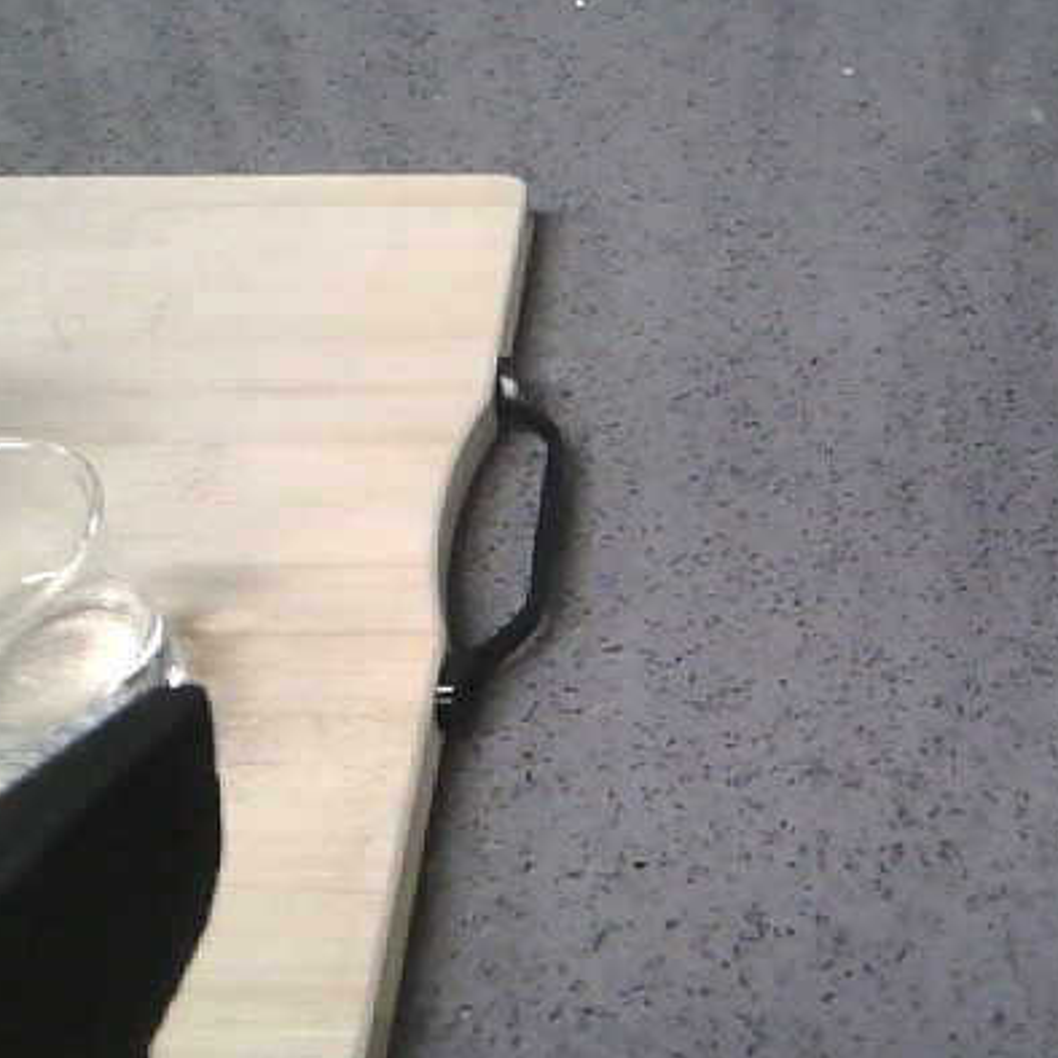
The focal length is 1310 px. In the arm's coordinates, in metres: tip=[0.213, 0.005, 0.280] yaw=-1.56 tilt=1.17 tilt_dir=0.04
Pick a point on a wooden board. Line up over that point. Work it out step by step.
Wooden board: pixel (264, 350)
Spot straight below the gripper: below the picture
Gap right in the picture ≈ -0.137 m
Gap up in the picture ≈ 0.227 m
Picture right, in the arm's axes = (cos(yaw), sin(yaw)) = (cos(-1.56), sin(-1.56)) = (0.011, -1.000)
Picture up, in the arm's axes = (-sin(yaw), cos(yaw)) = (1.000, 0.011)
Move = gap right · picture right + gap up · picture up = -0.137 · (0.011, -1.000) + 0.227 · (1.000, 0.011) = (0.225, 0.139) m
Goal = tip + move = (0.213, 0.005) + (0.225, 0.139) = (0.438, 0.144) m
Distance to move = √(0.225² + 0.139²) = 0.264 m
Already lined up (within 0.02 m)? 0.264 ≥ 0.02, so no
